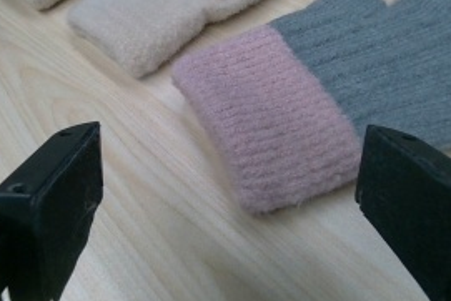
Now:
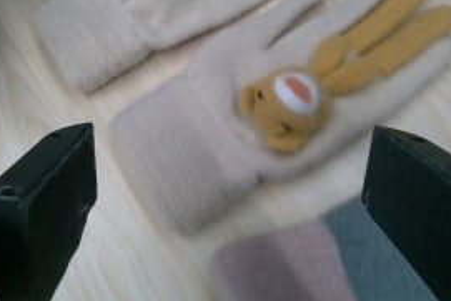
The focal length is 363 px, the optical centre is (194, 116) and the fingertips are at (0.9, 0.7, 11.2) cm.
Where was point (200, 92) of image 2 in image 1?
out of view
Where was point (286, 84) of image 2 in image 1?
out of view
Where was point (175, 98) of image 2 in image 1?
out of view
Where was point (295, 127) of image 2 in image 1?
out of view
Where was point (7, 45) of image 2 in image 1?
out of view
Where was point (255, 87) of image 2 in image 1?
out of view
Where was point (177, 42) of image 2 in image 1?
out of view
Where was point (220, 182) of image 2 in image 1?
[170, 21]
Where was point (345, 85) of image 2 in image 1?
out of view
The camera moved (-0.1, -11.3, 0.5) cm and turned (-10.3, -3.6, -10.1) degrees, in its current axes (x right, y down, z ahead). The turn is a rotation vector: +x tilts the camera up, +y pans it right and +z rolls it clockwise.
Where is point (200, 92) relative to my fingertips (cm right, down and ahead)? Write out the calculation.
Same point in image 1: out of view, so can't triangulate
Depth ≈ 19.6 cm
Right of the camera = (x − centre x) × depth / focal length = (200 − 194) × 19.6 / 363 = 0.3 cm
Down from the camera = (y − centre y) × depth / focal length = (92 − 116) × 19.6 / 363 = -1.3 cm
From the fingertips = (right, down, depth) − fingertips = (0.3, -1.3, 19.6) − (0.9, 0.7, 11.2) = (-0.6, -2.0, 8.4) cm
Would closing now pinch that exact spot? no
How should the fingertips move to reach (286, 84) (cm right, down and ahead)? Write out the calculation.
Same point in image 1: out of view, so can't triangulate
Depth ≈ 17.5 cm
Right of the camera = (x − centre x) × depth / focal length = (286 − 194) × 17.5 / 363 = 4.4 cm
Down from the camera = (y − centre y) × depth / focal length = (84 − 116) × 17.5 / 363 = -1.5 cm
From the fingertips = (right, down, depth) − fingertips = (4.4, -1.5, 17.5) − (0.9, 0.7, 11.2) = (3.5, -2.2, 6.3) cm
Would closing now pinch that exact spot? no
